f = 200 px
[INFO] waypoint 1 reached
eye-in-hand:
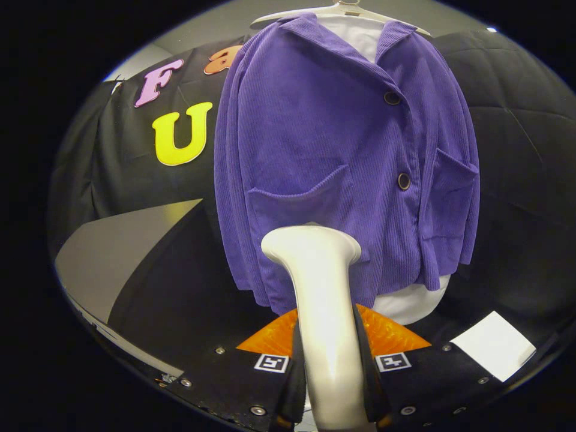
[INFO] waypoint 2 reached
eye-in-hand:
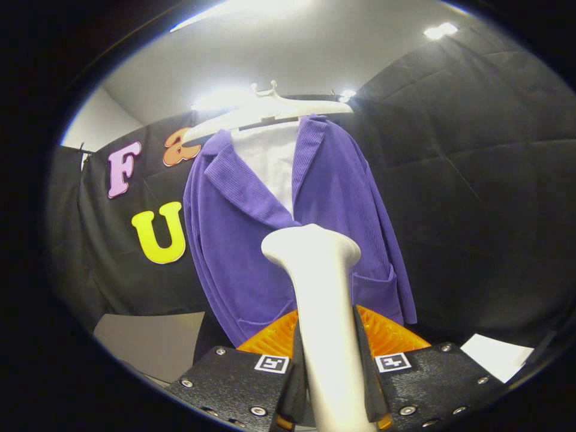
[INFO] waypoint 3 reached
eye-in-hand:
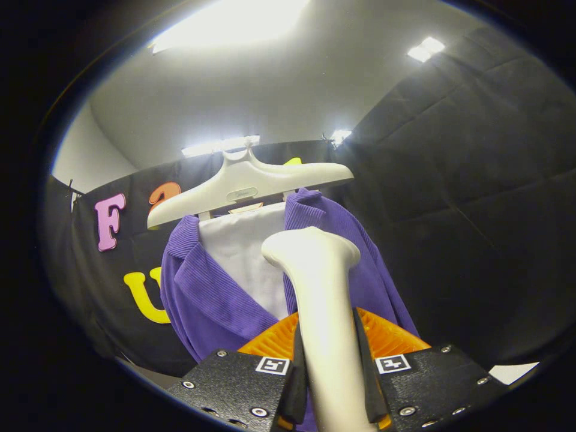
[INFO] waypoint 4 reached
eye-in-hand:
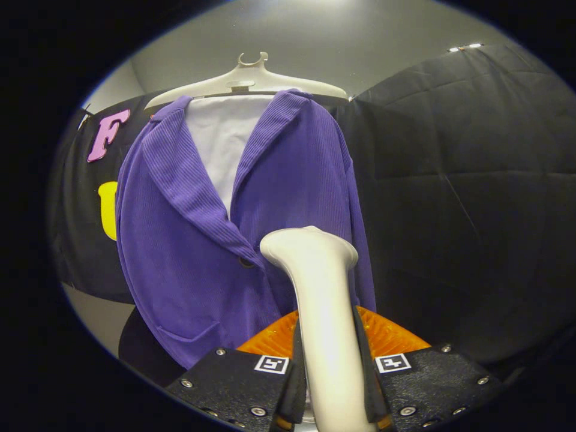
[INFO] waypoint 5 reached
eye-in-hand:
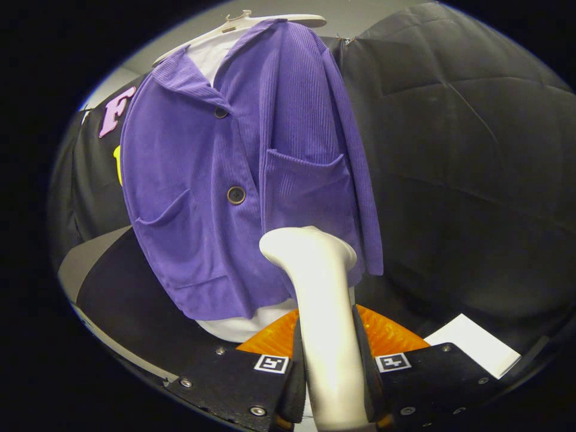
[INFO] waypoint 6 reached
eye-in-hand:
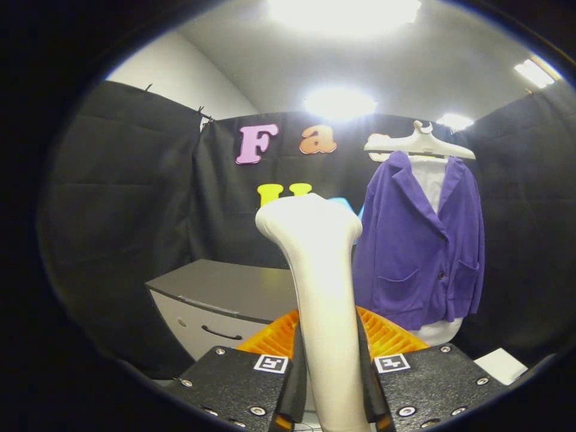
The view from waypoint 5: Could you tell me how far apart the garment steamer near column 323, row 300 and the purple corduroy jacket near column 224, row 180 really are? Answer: About 0.192 metres
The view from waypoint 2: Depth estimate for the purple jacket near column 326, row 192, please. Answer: About 0.339 metres
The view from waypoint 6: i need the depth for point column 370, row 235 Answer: About 0.495 metres
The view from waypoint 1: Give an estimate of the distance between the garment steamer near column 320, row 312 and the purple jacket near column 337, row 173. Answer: About 0.167 metres
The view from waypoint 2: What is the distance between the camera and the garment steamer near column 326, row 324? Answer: About 0.099 metres
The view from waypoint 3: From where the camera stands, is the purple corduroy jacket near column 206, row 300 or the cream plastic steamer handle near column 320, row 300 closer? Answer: The cream plastic steamer handle
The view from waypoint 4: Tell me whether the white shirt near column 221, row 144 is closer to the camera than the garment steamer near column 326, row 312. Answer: No
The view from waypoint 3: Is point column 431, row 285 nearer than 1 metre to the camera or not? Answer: Yes
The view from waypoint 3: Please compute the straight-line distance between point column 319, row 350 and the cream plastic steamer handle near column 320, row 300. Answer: About 0.039 metres
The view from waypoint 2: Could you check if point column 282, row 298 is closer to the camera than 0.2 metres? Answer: No
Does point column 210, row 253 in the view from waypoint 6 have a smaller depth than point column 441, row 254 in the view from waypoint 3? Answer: No
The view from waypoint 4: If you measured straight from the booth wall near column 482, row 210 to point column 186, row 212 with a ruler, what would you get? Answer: About 0.622 metres
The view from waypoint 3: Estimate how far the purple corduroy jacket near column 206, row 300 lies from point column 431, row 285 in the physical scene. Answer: About 0.734 metres
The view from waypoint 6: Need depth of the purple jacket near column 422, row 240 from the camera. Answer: About 0.432 metres
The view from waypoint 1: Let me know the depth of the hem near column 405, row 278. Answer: About 0.229 metres
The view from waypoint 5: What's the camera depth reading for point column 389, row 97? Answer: About 0.551 metres
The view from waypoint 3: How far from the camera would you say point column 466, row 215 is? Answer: About 0.406 metres
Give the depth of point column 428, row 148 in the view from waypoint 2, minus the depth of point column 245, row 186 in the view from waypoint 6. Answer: -0.592 metres
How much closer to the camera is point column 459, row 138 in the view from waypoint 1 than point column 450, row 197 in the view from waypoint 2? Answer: 0.316 metres
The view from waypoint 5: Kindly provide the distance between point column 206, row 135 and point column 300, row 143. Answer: About 0.124 metres
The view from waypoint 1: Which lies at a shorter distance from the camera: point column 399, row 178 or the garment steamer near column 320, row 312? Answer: The garment steamer near column 320, row 312
